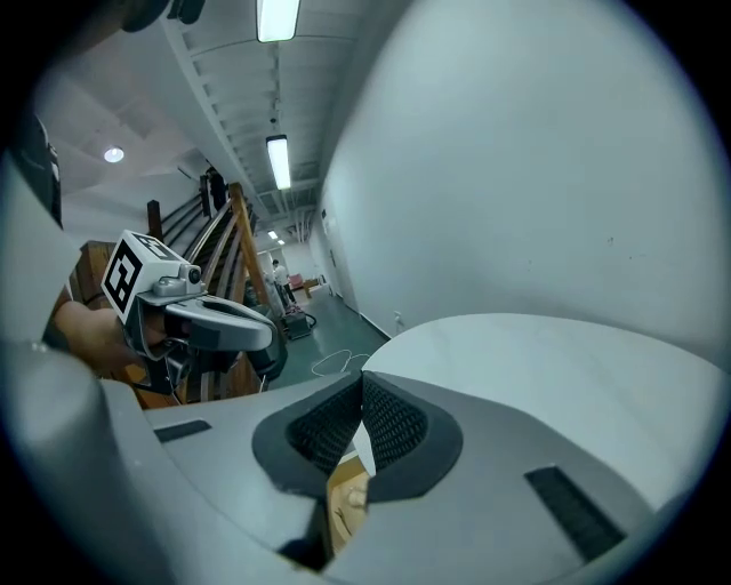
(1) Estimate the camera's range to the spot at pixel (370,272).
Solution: 1.80 m
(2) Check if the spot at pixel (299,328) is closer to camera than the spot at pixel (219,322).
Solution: No
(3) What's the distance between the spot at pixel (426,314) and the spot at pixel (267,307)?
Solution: 1.76 m
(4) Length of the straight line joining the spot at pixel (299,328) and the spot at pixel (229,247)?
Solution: 1.48 m
